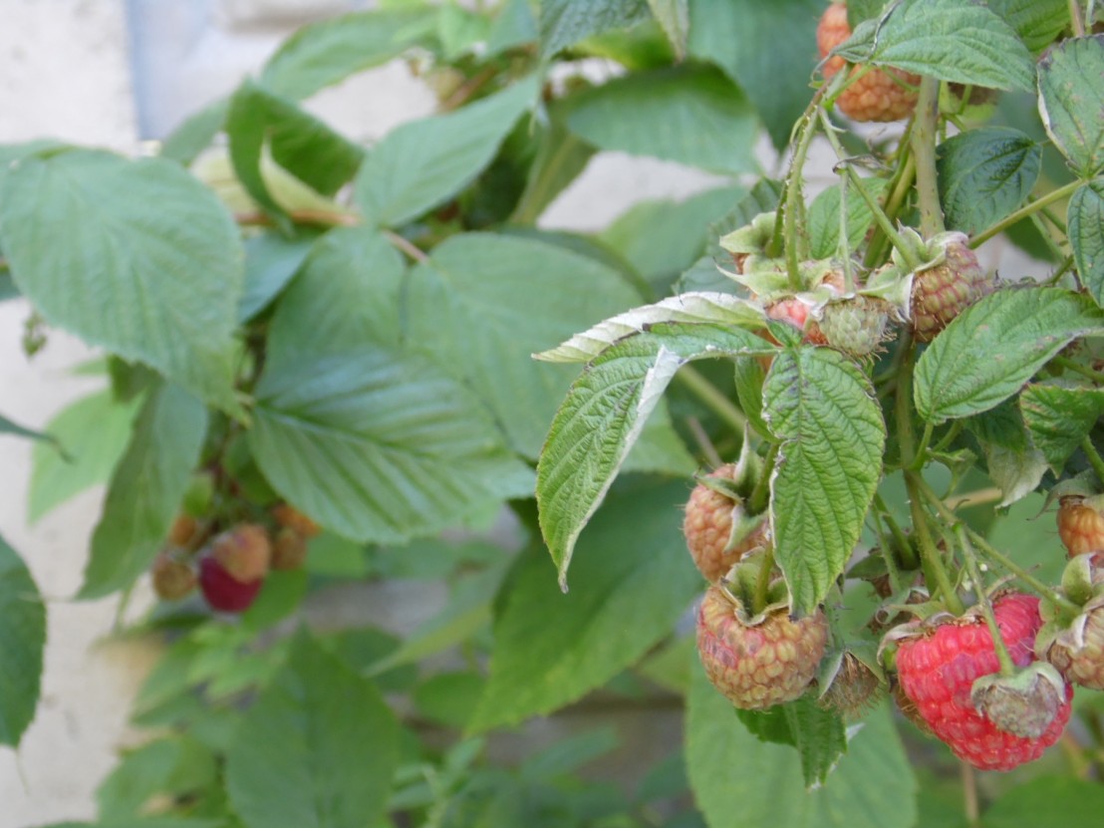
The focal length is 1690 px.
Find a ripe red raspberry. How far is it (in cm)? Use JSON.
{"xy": [956, 675], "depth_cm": 20.2}
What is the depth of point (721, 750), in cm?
35.6
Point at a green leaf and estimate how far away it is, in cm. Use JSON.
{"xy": [378, 445], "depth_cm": 38.0}
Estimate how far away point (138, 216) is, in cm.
35.3
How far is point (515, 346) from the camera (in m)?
0.374
